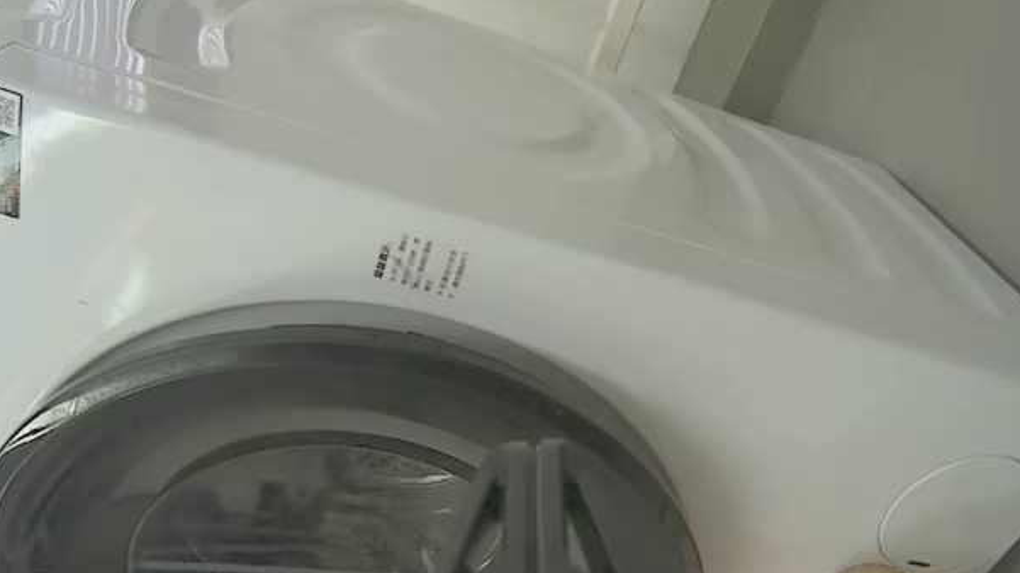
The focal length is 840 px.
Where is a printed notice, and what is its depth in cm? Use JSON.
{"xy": [421, 268], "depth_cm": 44.3}
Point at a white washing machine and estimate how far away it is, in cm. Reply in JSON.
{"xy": [226, 243], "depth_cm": 43.5}
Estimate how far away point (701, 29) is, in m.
1.215
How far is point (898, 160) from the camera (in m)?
0.932
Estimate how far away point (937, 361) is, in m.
0.477
